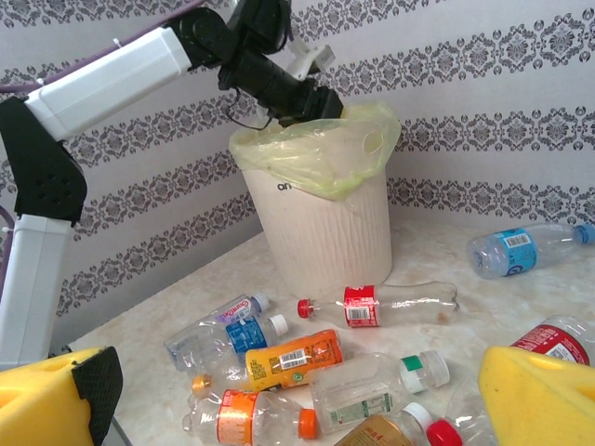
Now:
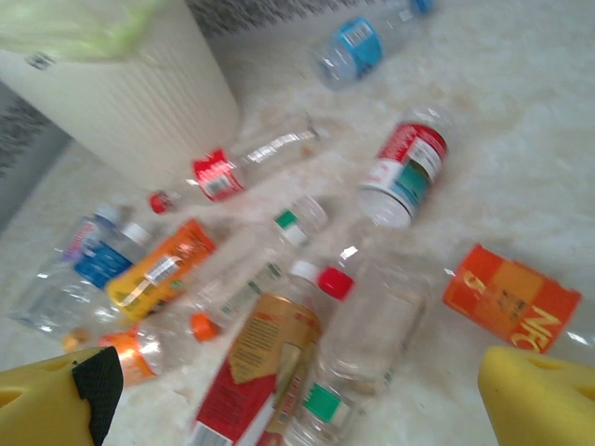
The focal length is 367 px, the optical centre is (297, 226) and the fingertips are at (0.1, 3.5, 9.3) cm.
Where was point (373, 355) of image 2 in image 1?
out of view
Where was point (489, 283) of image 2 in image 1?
out of view
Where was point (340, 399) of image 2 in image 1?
out of view
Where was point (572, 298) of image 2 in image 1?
out of view
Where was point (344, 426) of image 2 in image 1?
out of view
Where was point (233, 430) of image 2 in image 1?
out of view
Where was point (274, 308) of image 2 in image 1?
[384, 431]
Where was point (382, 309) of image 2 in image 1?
out of view
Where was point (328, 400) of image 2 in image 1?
out of view
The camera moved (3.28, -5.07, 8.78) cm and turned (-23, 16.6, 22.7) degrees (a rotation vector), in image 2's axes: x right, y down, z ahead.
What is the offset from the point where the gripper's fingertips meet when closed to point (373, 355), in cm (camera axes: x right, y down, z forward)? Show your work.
In image 1: out of view, so can't triangulate
Depth by eye ≈ 28.5 cm
Right of the camera = (x - centre x) × depth / focal length = (373 - 297) × 28.5 / 367 = 5.9 cm
Down from the camera = (y - centre y) × depth / focal length = (355 - 226) × 28.5 / 367 = 10.0 cm
From the fingertips = (right, down, depth) - fingertips = (5.9, 10.0, 28.5) - (0.1, 3.5, 9.3) = (5.8, 6.5, 19.2) cm
Is that point where the fingertips would close? no
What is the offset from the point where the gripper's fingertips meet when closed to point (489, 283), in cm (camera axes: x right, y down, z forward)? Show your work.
In image 1: out of view, so can't triangulate
Depth by eye ≈ 26.3 cm
Right of the camera = (x - centre x) × depth / focal length = (489 - 297) × 26.3 / 367 = 13.8 cm
Down from the camera = (y - centre y) × depth / focal length = (283 - 226) × 26.3 / 367 = 4.1 cm
From the fingertips = (right, down, depth) - fingertips = (13.8, 4.1, 26.3) - (0.1, 3.5, 9.3) = (13.7, 0.6, 17.0) cm
Is that point where the fingertips would close? no
